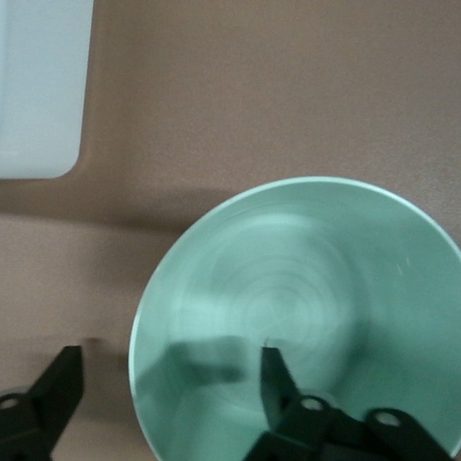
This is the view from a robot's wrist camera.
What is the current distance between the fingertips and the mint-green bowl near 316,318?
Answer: 7.0 cm.
